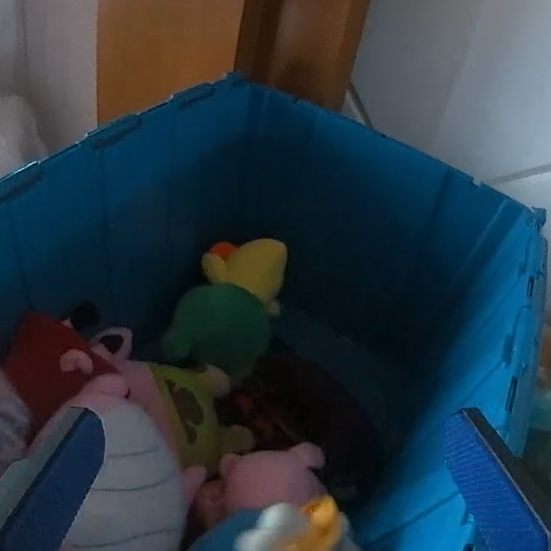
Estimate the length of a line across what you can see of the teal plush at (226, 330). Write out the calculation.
Actual size ≈ 11.9 cm
Endpoints: (174, 313), (268, 345)
Size in pixels = sqrt((268 - 174)^2 + (345 - 313)^2) = 99 px
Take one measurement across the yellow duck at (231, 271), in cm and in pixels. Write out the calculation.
Actual size ≈ 10.2 cm
Endpoints: (202, 267), (282, 278)
Size in pixels = sqrt((282 - 202)^2 + (278 - 267)^2) = 81 px
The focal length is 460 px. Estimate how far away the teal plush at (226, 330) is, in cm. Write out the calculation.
Distance from the camera = focal length * actual size / size in pixels = 460 * 11.9 / 99 = 55.3 cm
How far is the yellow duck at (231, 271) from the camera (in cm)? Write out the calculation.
Distance from the camera = focal length * actual size / size in pixels = 460 * 10.2 / 81 = 57.9 cm
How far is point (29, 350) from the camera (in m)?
0.34
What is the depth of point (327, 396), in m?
0.42
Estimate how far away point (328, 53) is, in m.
0.51
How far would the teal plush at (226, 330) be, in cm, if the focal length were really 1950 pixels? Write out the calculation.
Distance from the camera = focal length * actual size / size in pixels = 1950 * 11.9 / 99 = 234.4 cm
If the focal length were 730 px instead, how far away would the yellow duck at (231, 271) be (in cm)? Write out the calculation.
Distance from the camera = focal length * actual size / size in pixels = 730 * 10.2 / 81 = 91.9 cm
